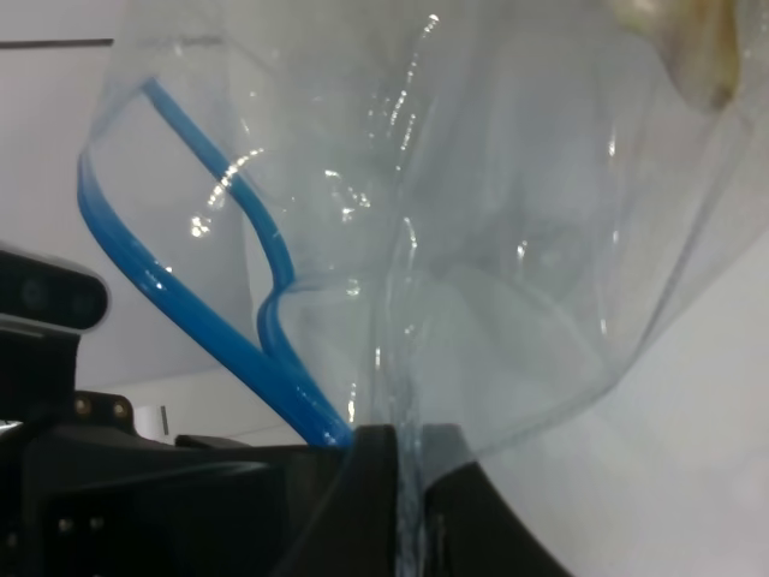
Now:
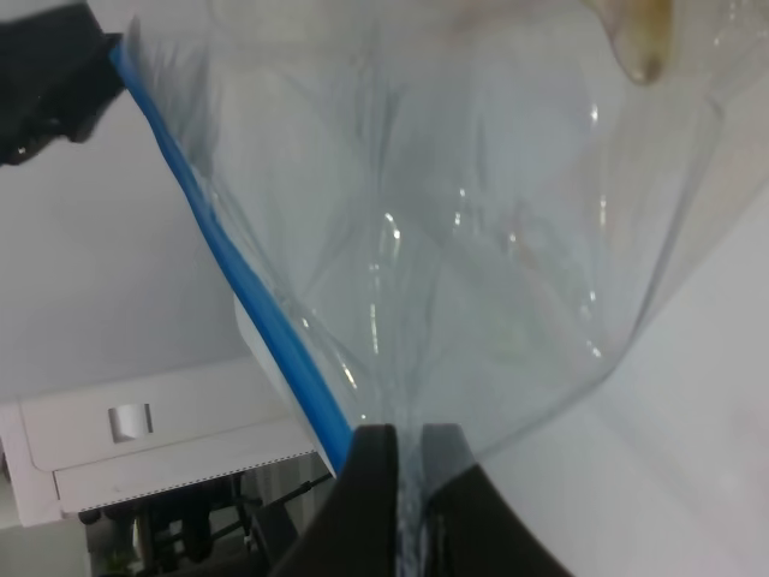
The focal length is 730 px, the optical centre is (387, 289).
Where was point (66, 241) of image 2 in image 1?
[86, 243]
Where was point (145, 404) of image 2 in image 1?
[161, 406]
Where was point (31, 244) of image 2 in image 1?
[52, 246]
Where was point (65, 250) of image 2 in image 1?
[85, 253]
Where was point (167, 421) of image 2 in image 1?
[183, 423]
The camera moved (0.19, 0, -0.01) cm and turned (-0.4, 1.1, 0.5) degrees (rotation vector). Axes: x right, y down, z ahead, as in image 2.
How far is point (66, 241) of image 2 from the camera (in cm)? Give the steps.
Same point in image 1: (86, 243)
Lens distortion: small
Without the rotation = (86, 243) rotated by (0.4, -1.1, -0.5) degrees = (69, 240)
Parallax in x = 69 - 66 = 3 px, too small to triangulate
Estimated depth ~ 76.9 cm
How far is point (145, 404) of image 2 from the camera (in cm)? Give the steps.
Same point in image 1: (161, 406)
Lens distortion: small
Without the rotation = (161, 406) rotated by (0.4, -1.1, -0.5) degrees = (147, 404)
Parallax in x = 147 - 145 = 2 px, too small to triangulate
Estimated depth ~ 106.6 cm
